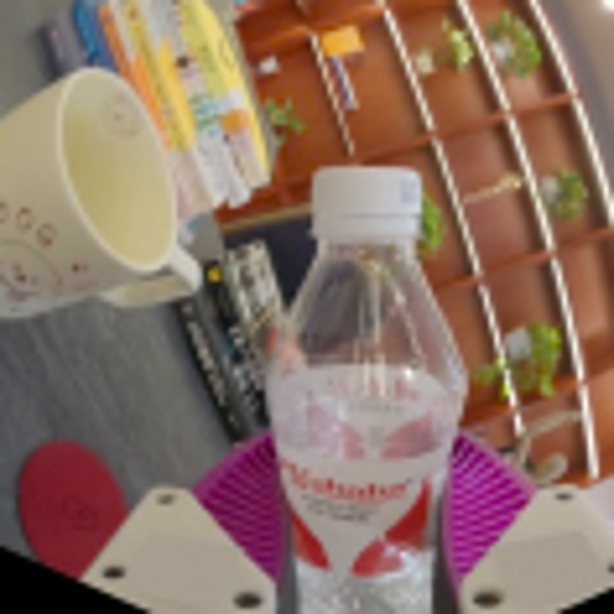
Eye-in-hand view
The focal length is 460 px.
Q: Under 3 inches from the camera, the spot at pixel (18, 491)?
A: No
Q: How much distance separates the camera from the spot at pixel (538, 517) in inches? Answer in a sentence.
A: The z-distance from the camera to the spot at pixel (538, 517) is 3.4 inches.
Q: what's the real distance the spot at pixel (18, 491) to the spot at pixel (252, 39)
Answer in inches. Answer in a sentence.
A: The Euclidean distance from the spot at pixel (18, 491) to the spot at pixel (252, 39) measures 98.7 inches.
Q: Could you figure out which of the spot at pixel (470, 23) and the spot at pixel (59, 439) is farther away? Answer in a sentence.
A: When the spot at pixel (470, 23) and the spot at pixel (59, 439) are compared by camera distance, the farther is the spot at pixel (470, 23).
